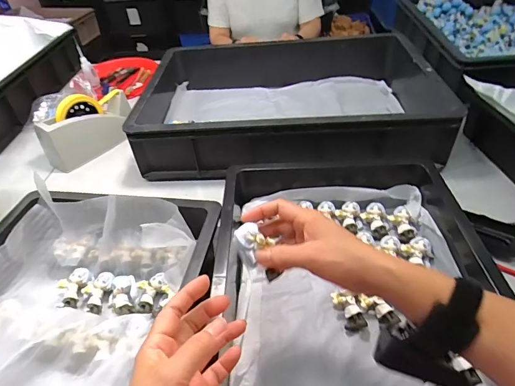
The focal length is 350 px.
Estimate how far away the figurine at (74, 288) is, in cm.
48.1
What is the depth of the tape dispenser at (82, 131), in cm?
74.7
